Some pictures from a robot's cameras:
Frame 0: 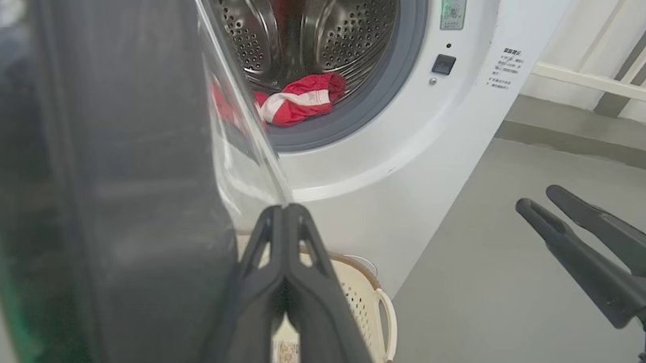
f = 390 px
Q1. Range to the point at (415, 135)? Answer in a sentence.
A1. The depth is 0.537 m.

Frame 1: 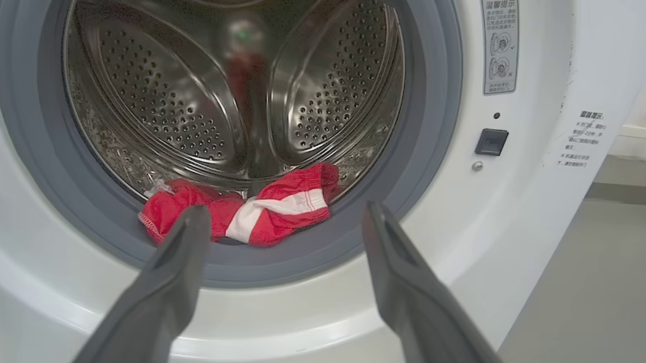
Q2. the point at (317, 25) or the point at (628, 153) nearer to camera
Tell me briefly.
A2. Going with the point at (317, 25).

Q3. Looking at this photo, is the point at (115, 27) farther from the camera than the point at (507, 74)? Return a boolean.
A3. True

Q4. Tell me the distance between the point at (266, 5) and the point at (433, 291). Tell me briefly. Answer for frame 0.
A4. Approximately 0.679 m.

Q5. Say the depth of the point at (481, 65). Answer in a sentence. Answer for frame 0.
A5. The depth is 0.464 m.

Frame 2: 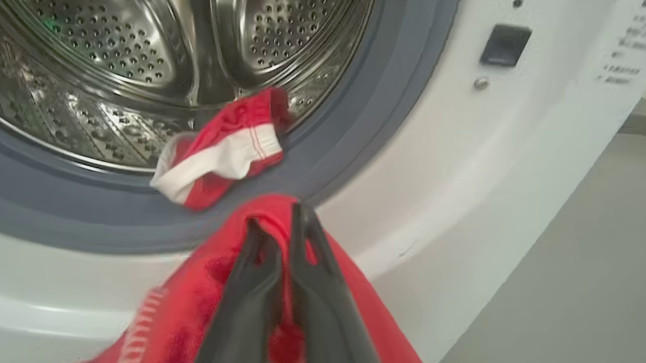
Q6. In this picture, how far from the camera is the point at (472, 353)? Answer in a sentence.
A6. It's roughly 0.618 m from the lens.

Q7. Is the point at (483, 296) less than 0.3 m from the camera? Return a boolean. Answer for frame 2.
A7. False

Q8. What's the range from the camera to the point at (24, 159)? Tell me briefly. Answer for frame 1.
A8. Roughly 0.269 m.

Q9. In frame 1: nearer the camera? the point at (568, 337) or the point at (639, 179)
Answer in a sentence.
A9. That's the point at (568, 337).

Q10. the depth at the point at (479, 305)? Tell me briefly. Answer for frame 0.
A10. About 0.838 m from the camera.

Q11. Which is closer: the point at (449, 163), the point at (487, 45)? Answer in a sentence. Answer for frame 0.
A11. The point at (487, 45) is closer to the camera.

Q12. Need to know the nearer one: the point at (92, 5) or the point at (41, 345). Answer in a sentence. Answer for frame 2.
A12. The point at (41, 345) is closer to the camera.

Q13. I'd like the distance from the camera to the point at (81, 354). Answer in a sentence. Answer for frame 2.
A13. That's 0.298 m.

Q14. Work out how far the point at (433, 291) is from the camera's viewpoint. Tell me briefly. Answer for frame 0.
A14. Approximately 0.833 m.

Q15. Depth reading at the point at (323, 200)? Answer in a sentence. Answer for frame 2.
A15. The depth is 0.275 m.

